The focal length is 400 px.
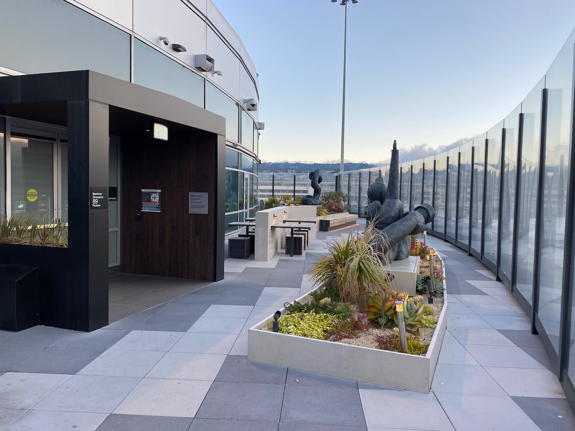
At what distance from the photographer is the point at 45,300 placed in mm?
5344

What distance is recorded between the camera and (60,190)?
7285 millimetres

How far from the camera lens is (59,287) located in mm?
5234

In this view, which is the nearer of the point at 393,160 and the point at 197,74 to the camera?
the point at 393,160

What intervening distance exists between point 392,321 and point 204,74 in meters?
10.2

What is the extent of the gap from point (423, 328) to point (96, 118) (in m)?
4.91

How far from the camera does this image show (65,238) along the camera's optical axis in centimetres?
546

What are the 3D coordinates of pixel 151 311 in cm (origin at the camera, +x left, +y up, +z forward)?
(209, -147, 607)

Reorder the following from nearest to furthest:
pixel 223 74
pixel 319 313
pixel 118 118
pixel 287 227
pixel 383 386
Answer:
pixel 383 386 → pixel 319 313 → pixel 118 118 → pixel 287 227 → pixel 223 74

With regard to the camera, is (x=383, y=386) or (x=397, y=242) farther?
(x=397, y=242)

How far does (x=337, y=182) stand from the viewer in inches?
1196

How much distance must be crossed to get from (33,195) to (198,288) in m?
3.24

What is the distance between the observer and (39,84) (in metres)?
5.10

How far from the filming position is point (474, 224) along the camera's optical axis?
11.7m

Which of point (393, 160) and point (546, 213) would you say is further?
point (393, 160)

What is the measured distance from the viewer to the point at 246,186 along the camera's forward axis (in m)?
16.9

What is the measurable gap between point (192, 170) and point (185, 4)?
5883mm

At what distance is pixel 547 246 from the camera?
16.7 feet

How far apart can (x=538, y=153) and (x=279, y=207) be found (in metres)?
8.02

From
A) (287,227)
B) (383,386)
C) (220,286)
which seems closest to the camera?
(383,386)

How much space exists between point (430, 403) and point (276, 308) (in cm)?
305

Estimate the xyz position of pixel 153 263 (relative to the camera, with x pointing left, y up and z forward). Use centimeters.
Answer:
(286, -101, 843)

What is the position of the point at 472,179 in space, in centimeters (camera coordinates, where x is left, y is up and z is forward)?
(-570, 110, 1217)
